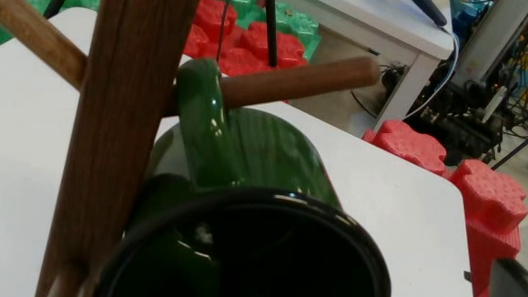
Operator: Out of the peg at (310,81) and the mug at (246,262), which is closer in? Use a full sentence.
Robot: Comparing how far the peg at (310,81) and the mug at (246,262) are from the camera, the nearer is the peg.
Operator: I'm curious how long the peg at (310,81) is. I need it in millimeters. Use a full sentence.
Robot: A ruler laid along the peg at (310,81) would read about 45mm.
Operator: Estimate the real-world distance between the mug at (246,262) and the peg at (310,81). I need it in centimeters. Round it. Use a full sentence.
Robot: The distance of the mug at (246,262) from the peg at (310,81) is about 11cm.
